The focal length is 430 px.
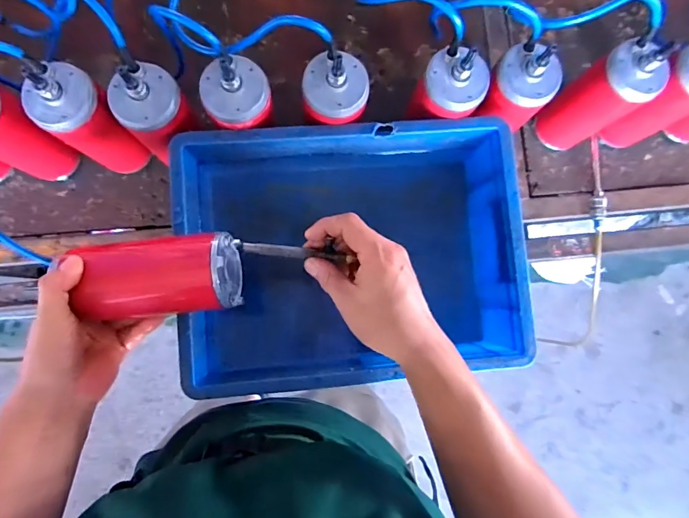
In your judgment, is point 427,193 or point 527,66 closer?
point 527,66

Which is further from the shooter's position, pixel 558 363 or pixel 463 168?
pixel 558 363

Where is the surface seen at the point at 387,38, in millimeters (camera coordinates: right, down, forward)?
(67, -341, 661)

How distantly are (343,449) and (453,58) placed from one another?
442 mm

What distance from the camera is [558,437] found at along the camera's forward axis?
140.5 centimetres

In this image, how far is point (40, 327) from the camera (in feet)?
1.247

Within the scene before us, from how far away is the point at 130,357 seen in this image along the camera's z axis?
134.3 centimetres

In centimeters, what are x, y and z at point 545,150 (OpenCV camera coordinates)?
(32.1, -17.2, 68.0)

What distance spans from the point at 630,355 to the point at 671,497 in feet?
1.586

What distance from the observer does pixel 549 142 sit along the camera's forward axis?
2.160ft

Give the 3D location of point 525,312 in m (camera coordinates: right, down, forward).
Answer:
(0.210, 0.062, 0.493)

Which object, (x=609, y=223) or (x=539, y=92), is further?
(x=609, y=223)

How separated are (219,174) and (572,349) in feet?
4.370

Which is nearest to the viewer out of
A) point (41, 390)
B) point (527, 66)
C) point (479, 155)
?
point (41, 390)

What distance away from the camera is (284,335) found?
0.613m

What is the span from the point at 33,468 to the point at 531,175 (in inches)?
27.79

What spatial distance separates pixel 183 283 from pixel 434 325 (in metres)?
0.259

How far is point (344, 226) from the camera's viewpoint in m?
0.377

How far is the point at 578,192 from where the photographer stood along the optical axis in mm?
661

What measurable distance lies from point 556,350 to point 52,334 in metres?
1.483

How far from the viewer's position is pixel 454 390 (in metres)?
0.352

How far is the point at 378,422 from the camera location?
0.593 meters

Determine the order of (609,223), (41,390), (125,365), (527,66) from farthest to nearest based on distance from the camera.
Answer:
(125,365) → (609,223) → (527,66) → (41,390)
